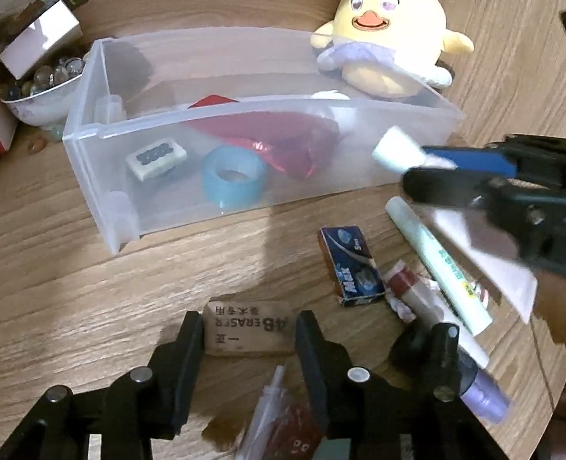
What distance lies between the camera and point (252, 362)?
122 millimetres

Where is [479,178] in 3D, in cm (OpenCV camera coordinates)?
(8.7, -2.3, 10.6)

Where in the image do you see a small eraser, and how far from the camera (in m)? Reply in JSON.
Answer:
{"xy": [156, 160], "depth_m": 0.114}

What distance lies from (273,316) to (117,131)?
0.101 metres

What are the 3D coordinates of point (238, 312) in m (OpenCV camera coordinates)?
(-0.019, 0.036, 0.124)

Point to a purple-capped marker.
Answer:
(484,395)

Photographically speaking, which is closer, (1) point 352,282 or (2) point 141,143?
(2) point 141,143

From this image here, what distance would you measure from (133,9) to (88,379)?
33.8cm

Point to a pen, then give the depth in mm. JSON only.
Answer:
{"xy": [251, 452], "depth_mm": 88}

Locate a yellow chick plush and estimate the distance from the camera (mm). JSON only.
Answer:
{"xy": [389, 48], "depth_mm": 254}

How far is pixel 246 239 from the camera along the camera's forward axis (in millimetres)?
165

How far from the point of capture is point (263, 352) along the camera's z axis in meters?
0.119

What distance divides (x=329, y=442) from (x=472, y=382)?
7.7 centimetres

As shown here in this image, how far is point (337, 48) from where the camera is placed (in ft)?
0.897

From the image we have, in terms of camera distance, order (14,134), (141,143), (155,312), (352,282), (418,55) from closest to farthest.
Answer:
1. (141,143)
2. (155,312)
3. (352,282)
4. (14,134)
5. (418,55)

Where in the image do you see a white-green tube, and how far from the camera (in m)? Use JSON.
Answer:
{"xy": [441, 267], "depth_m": 0.155}

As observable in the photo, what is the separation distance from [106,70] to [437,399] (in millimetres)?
286

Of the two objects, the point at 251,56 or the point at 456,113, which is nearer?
the point at 456,113

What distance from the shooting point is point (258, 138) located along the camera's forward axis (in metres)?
0.131

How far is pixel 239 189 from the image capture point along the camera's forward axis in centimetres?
15.6

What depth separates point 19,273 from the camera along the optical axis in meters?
0.117

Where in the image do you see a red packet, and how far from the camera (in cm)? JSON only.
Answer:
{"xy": [289, 148], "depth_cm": 14.6}

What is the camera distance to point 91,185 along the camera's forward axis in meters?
0.103
